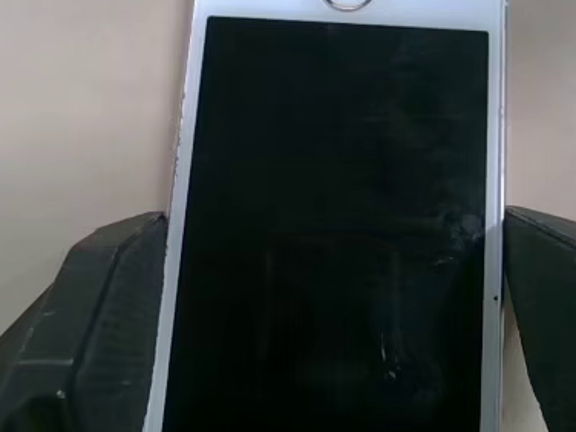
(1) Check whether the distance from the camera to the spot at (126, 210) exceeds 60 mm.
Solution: yep
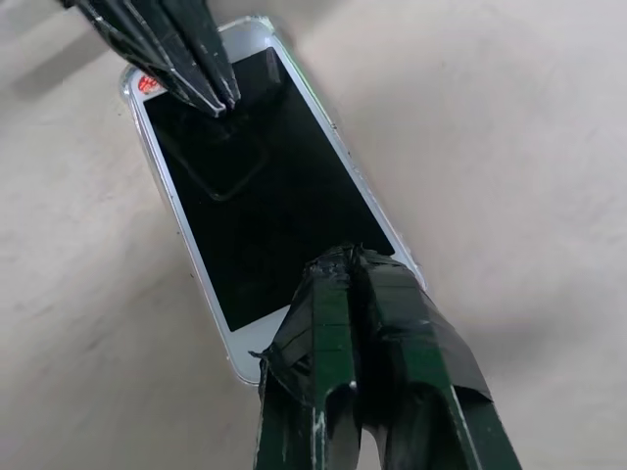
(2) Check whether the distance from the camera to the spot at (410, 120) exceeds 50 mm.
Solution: yep
